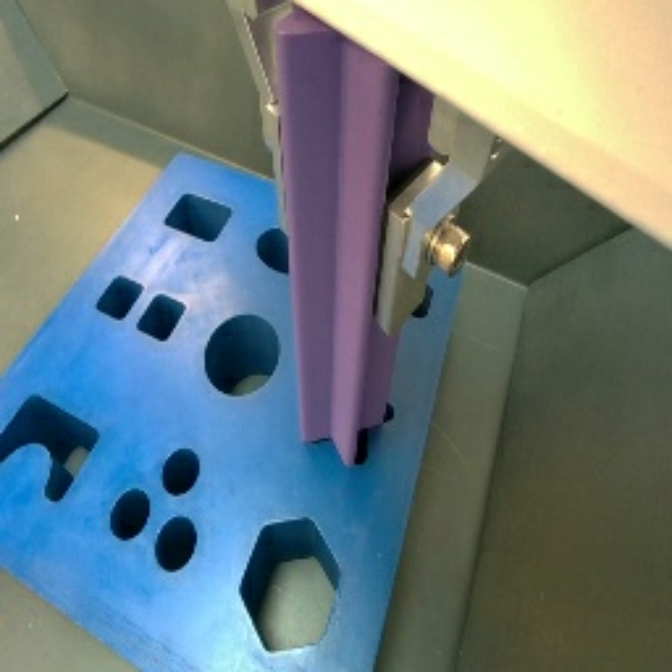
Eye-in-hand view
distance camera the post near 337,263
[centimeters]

13.8

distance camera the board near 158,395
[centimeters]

22.5

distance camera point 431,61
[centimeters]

7.5

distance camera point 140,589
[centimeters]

18.0

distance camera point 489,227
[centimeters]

31.8

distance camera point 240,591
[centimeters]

18.2

